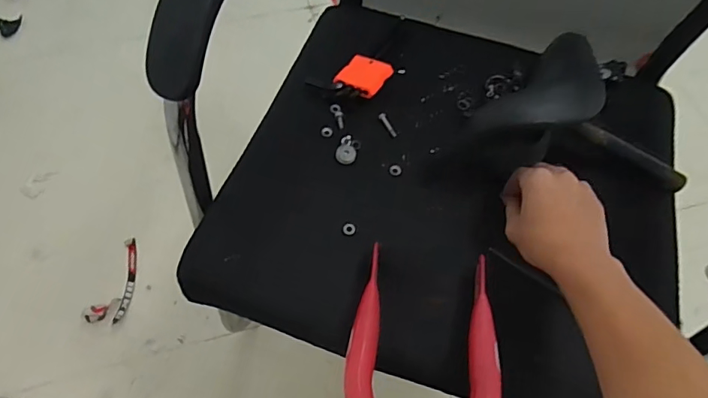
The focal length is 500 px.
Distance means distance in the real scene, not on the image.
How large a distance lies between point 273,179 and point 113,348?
572 mm

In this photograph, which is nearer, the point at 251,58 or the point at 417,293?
the point at 417,293

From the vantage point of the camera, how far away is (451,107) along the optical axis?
23.07 inches

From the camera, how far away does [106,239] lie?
977mm

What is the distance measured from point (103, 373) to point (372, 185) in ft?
2.105

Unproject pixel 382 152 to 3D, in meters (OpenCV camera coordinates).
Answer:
(0.032, -0.051, 0.550)

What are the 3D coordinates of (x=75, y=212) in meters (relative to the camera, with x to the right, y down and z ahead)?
(-0.568, 0.027, 1.003)

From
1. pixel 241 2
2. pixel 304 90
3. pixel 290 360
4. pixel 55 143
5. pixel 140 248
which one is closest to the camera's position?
pixel 304 90

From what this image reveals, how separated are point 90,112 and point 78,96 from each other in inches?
2.37

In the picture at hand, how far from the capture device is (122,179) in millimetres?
1018

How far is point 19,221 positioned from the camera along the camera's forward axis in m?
0.994

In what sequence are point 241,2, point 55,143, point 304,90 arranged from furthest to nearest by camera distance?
point 241,2, point 55,143, point 304,90

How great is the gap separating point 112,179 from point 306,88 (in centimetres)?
63.2

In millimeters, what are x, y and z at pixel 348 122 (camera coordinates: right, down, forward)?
(-6, -88, 565)

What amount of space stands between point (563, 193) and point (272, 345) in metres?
0.625

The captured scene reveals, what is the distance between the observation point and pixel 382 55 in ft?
2.041

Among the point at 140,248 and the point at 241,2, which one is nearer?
the point at 140,248

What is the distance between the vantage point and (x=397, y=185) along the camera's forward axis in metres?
0.528

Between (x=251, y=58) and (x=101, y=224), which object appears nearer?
(x=101, y=224)

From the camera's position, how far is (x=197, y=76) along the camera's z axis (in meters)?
0.398

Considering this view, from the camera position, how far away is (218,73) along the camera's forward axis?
54.26 inches

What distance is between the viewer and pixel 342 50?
0.618m

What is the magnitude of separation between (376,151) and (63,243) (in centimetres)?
75.3
